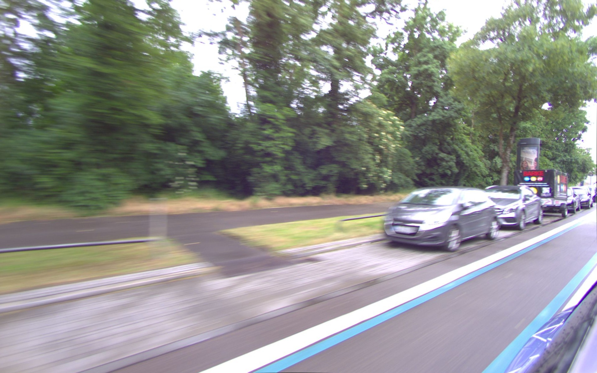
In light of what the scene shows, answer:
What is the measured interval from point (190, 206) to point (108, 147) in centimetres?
325

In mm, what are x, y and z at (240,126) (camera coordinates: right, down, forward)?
(-3017, -3052, 17354)

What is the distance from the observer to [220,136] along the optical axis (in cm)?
1586

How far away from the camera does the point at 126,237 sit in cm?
707

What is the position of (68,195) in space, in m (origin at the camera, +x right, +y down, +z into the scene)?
(-6.80, 0.35, 9.30)

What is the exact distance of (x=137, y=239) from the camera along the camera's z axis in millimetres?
6979

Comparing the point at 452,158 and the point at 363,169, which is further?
the point at 452,158

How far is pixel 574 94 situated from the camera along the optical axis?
16998mm

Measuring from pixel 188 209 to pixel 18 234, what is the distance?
4.85 metres

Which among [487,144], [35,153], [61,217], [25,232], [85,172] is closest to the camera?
[25,232]

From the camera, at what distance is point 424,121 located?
978 inches

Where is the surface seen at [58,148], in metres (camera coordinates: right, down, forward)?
(-8.35, -1.18, 10.93)

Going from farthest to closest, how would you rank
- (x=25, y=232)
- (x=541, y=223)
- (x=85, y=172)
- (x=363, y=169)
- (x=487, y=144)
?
1. (x=487, y=144)
2. (x=363, y=169)
3. (x=541, y=223)
4. (x=85, y=172)
5. (x=25, y=232)

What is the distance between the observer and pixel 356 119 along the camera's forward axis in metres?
18.5

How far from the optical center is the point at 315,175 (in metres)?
16.0

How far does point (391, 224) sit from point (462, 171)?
73.0 ft

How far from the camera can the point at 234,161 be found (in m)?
19.3

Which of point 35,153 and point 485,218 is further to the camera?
point 35,153

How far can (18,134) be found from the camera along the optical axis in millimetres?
11508

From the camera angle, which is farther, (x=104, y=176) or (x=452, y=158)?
(x=452, y=158)

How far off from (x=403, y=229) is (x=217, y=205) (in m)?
7.37

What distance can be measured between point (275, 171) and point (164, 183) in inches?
200

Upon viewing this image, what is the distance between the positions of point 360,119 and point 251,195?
8.80 metres
